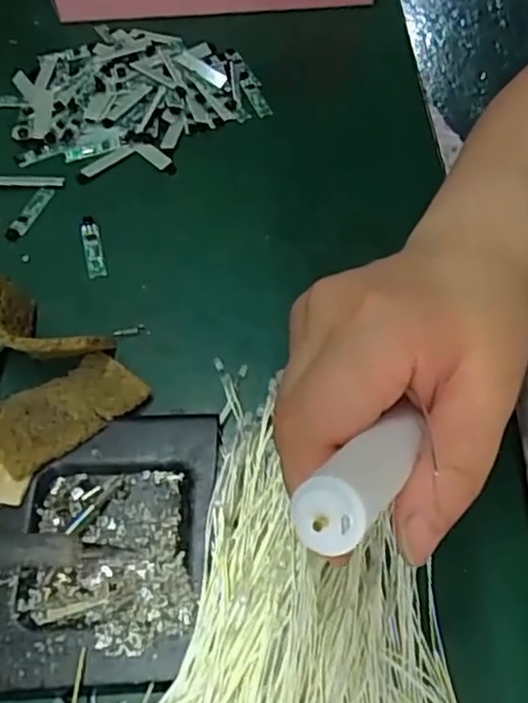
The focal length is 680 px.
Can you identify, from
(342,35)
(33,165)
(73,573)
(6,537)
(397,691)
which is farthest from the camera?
(342,35)

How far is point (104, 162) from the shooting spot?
14.95 inches

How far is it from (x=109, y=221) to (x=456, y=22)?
1.71 metres

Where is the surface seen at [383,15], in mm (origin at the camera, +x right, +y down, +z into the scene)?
(82, -234, 448)

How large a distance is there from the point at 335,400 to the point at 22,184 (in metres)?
0.26

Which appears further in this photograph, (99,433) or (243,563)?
(99,433)

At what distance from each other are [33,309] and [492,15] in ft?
6.10

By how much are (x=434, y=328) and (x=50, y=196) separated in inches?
9.98

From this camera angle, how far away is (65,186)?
374 mm

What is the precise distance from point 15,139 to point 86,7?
0.12 meters

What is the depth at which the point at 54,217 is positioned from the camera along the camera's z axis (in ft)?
1.19

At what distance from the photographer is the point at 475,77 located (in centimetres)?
158.7

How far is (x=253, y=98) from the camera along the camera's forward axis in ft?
1.32

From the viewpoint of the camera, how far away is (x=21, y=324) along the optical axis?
317mm

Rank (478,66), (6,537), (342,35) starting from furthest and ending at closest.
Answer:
(478,66) > (342,35) > (6,537)

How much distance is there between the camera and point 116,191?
370mm

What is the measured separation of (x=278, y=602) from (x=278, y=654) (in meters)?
0.02

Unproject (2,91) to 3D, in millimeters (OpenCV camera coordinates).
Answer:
(-158, -158, 412)

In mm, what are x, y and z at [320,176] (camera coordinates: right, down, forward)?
(31, -98, 370)

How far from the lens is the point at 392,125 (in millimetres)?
402

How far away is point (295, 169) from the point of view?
376 millimetres

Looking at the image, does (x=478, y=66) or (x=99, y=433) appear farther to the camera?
(x=478, y=66)

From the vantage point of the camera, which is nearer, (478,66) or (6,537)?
(6,537)
